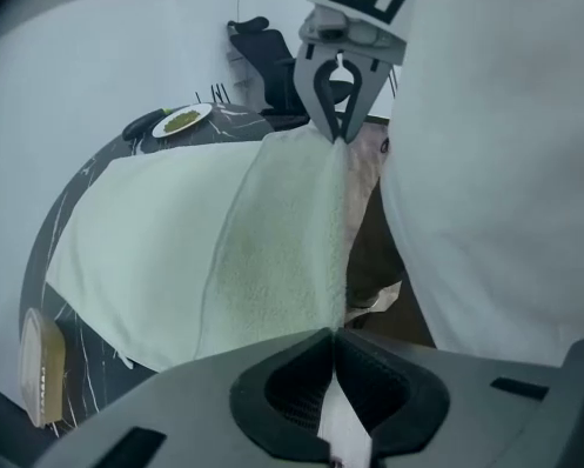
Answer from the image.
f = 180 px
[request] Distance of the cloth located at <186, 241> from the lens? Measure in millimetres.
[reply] 191 millimetres.
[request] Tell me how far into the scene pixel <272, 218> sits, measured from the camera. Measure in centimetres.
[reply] 16.9 centimetres.
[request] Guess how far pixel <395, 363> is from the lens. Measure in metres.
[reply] 0.053 metres.
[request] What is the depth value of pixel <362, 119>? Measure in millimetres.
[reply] 166 millimetres.
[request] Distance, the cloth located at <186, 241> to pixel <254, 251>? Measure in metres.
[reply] 0.090 metres.
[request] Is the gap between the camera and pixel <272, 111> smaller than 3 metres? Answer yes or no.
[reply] Yes.
